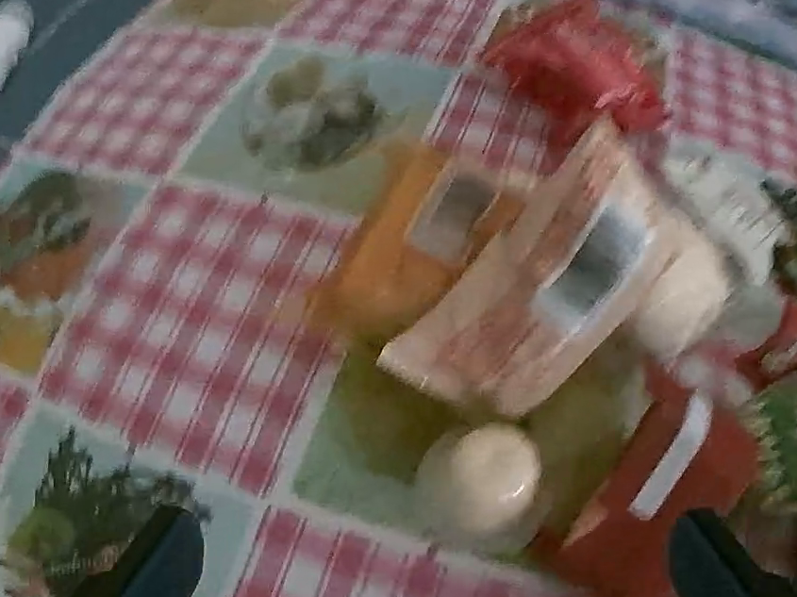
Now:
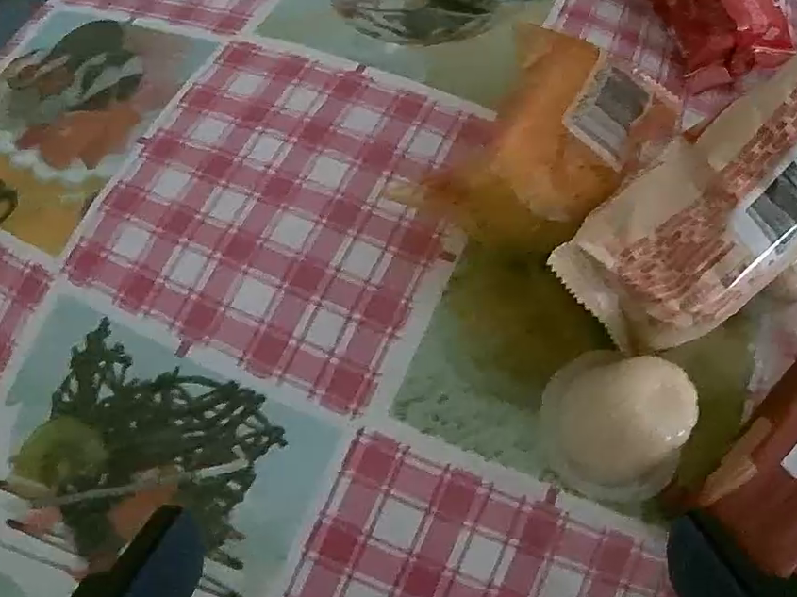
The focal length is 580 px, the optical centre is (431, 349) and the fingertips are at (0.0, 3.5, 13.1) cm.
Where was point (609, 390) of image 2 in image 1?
[453, 460]
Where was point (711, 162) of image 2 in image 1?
[522, 250]
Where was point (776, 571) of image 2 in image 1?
out of view
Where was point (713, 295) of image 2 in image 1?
[526, 370]
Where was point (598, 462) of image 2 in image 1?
[462, 521]
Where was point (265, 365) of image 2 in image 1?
[194, 457]
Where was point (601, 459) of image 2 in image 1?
[463, 518]
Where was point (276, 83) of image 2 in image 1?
[197, 218]
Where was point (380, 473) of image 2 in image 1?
[286, 540]
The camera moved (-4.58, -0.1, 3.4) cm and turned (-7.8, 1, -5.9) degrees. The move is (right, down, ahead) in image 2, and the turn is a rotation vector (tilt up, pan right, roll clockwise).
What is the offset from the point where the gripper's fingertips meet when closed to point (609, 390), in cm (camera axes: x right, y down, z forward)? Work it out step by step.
Match in image 1: (453, 460)
Lens distortion: small
Corrected for the turn = (453, 460) rotated by (7.8, -1, 5.9) degrees = (435, 381)
Shift in x = 435 - 609 = -174 px
Pixels from centre = 435 - 431 = 4 px
Depth = (focal length * move right - pixels from centre * move ahead) / shift = (580 * (-4.58) - 4 * 3.4) / (-174) = (-2656.4 - 13.6) / (-174) = -2670 / (-174) = 15.3 cm
Right of the camera: about 4.9 cm
Down from the camera: about 1.1 cm
Offset = (right, down, depth) - fingertips = (4.9, 1.1, 15.3) - (0.0, 3.5, 13.1) = (4.9, -2.4, 2.2) cm
Is that point where the fingertips would close? no
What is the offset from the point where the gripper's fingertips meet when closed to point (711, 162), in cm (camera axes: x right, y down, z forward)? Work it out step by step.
Match in image 1: (522, 250)
Lens distortion: too large to triangulate
Estimated depth: about 13.4 cm
Right of the camera: about 7.4 cm
Down from the camera: about -4.9 cm
Offset = (right, down, depth) - fingertips = (7.4, -4.9, 13.4) - (0.0, 3.5, 13.1) = (7.4, -8.4, 0.3) cm
Is that point where the fingertips would close? no
